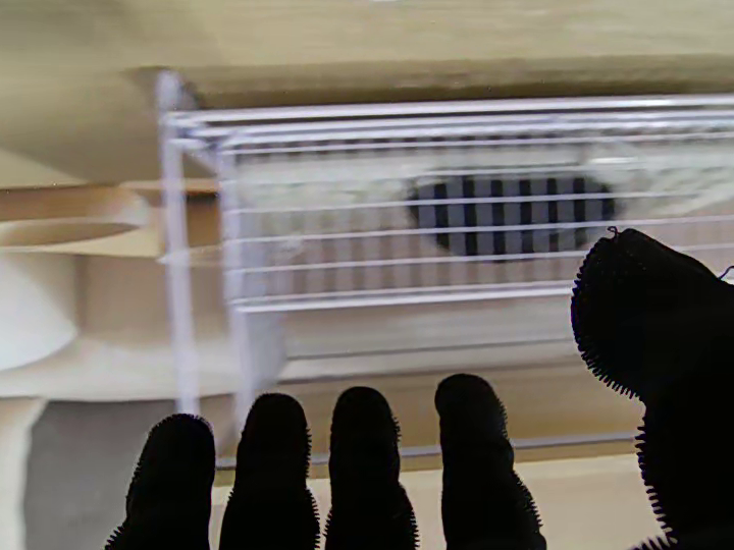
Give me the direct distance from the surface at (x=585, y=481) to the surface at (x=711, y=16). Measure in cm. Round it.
They're about 39cm apart.
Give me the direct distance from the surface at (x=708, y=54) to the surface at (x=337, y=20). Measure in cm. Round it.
They're about 17cm apart.
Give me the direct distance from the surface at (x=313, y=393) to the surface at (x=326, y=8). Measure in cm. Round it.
They're about 34cm apart.
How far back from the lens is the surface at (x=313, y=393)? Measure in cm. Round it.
Looks like 47cm.
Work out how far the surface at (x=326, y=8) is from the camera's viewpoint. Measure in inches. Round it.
Looks like 7in.
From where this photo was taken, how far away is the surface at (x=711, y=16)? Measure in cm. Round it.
I'd estimate 21cm.
